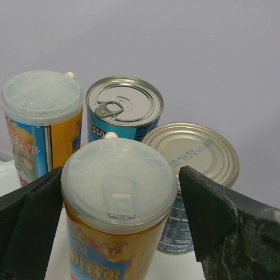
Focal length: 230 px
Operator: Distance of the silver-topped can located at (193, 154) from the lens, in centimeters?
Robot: I'd say 19.8 centimeters.
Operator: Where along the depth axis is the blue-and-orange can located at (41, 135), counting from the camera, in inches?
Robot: Depth: 6.9 inches.
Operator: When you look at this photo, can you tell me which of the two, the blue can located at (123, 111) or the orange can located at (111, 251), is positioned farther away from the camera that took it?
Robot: The blue can.
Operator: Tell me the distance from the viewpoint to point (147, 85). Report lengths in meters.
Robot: Depth: 0.270 meters.
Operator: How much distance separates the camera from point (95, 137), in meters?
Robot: Roughly 0.249 meters.
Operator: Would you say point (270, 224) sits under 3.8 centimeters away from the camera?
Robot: nope
